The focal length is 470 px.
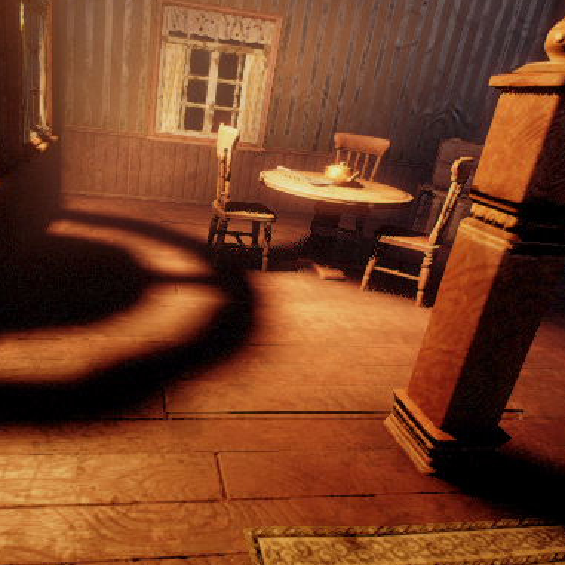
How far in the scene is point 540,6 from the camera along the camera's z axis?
701 cm

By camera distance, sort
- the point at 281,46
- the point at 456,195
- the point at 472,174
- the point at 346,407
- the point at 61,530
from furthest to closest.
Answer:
the point at 472,174 > the point at 281,46 > the point at 456,195 > the point at 346,407 > the point at 61,530

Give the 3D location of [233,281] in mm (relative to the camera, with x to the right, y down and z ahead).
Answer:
(-438, -14, 4029)

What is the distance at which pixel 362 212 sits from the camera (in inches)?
199

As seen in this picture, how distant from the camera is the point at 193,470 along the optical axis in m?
1.94

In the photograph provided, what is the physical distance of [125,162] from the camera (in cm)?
603

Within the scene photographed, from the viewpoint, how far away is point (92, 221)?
4.95 m

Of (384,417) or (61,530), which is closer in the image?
(61,530)

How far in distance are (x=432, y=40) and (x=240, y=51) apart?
8.64ft

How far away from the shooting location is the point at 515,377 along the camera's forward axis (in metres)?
2.20

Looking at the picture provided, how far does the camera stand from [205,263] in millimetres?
4324

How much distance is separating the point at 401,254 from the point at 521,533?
3.97m

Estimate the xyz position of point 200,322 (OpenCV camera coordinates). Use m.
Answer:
(-0.57, 0.27, 3.20)

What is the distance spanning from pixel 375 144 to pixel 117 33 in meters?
3.35

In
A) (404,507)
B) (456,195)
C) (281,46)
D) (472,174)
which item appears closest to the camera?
(404,507)

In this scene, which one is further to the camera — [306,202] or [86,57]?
[306,202]

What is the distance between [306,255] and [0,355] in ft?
9.90

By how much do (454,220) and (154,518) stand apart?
5.54m

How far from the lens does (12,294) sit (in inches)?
120

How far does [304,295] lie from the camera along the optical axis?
400 centimetres

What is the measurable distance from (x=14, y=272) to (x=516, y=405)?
3479 millimetres

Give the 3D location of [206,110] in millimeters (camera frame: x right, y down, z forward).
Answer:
(-1023, -2271, 6153)

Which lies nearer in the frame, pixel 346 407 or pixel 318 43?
pixel 346 407
